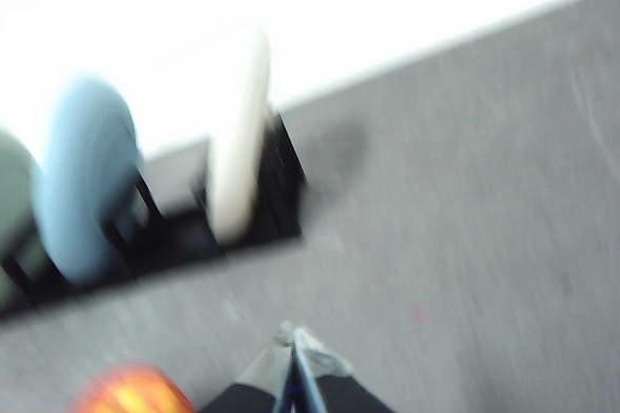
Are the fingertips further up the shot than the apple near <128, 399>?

yes

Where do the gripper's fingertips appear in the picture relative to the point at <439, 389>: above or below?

above

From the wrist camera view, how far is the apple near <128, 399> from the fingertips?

around 16.9 centimeters

